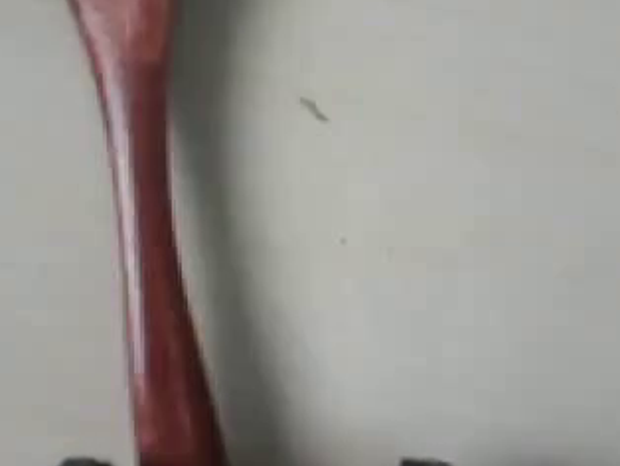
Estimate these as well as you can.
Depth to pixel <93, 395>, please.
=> 13 cm, roughly.
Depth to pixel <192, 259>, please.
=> 14 cm, roughly.
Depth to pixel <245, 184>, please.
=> 14 cm, roughly.
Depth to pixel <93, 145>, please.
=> 14 cm, roughly.
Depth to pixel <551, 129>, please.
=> 14 cm, roughly.
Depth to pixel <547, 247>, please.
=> 14 cm, roughly.
